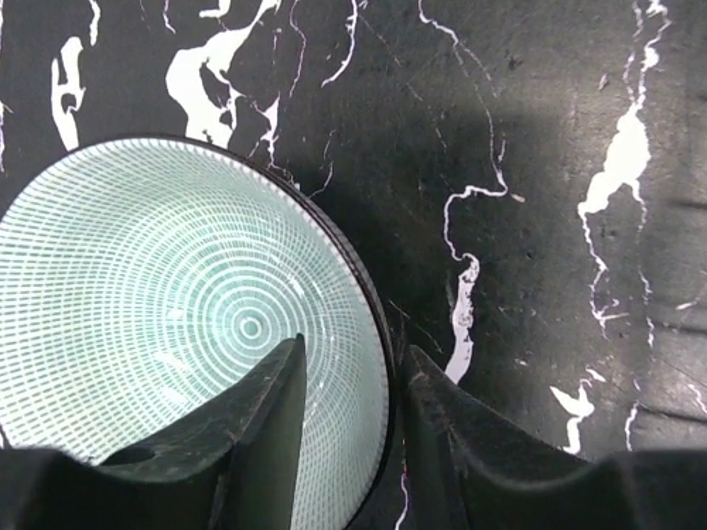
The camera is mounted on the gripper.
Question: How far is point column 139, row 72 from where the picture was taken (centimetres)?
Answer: 18.2 centimetres

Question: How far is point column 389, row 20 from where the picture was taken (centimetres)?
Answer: 15.8 centimetres

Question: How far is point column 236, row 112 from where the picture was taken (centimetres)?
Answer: 17.5 centimetres

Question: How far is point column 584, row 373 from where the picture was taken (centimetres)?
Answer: 15.9 centimetres

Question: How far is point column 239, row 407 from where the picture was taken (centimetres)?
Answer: 9.6 centimetres

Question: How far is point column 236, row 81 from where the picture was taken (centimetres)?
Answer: 17.4 centimetres

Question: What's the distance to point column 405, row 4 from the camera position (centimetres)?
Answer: 15.6 centimetres

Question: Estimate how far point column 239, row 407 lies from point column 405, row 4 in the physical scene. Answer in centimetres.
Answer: 12.0 centimetres

